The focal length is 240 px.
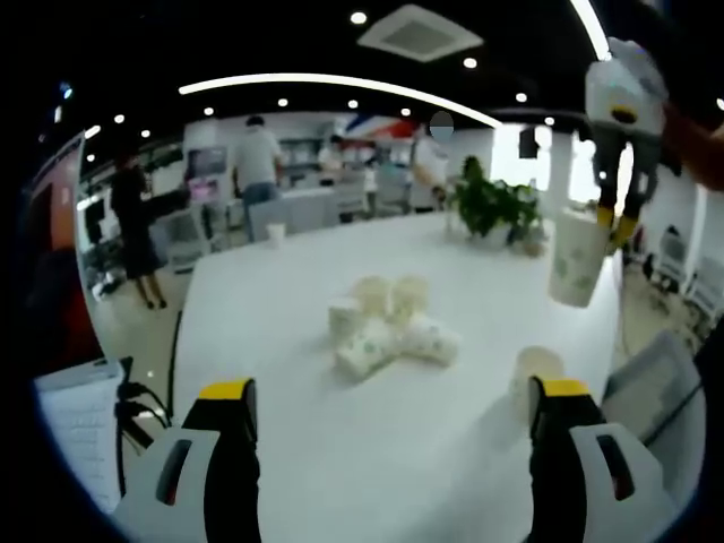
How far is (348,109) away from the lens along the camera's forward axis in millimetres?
4413

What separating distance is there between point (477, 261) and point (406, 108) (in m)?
5.958

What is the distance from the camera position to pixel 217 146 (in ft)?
6.574

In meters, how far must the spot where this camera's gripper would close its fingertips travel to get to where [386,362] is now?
0.266

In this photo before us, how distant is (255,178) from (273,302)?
2005 mm

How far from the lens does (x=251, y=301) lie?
1.775ft

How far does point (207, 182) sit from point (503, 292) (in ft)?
10.073

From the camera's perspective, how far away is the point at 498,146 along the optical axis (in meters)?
4.711

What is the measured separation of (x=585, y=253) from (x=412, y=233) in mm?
930

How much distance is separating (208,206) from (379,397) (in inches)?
118.13

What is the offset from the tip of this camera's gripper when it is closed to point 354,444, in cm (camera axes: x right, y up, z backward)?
(-3.7, -15.6, -12.3)

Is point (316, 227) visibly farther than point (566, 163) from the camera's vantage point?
No

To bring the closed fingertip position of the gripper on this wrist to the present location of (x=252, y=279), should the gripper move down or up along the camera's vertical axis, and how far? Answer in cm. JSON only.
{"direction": "up", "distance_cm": 4.4}

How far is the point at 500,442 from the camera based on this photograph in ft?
0.768

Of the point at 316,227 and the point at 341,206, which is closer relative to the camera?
the point at 316,227

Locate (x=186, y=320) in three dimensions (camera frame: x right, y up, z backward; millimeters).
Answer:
(-502, -107, -440)

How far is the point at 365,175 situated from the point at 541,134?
166.57 inches

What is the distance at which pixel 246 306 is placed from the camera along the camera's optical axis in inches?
20.43

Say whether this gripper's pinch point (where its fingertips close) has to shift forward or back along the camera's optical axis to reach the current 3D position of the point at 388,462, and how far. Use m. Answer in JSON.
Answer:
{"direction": "forward", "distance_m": 0.101}

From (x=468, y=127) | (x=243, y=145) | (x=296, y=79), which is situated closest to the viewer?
(x=243, y=145)

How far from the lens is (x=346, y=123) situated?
4559mm

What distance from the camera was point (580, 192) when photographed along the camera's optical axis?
3.587 m

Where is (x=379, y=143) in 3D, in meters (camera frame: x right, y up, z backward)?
(-0.168, 3.184, -5.068)

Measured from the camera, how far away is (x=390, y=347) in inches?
14.37

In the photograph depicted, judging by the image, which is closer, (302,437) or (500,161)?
(302,437)

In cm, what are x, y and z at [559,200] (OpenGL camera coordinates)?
(373.6, 166.9, -404.2)

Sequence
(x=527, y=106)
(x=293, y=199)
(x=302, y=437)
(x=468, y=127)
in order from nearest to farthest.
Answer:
1. (x=302, y=437)
2. (x=293, y=199)
3. (x=527, y=106)
4. (x=468, y=127)
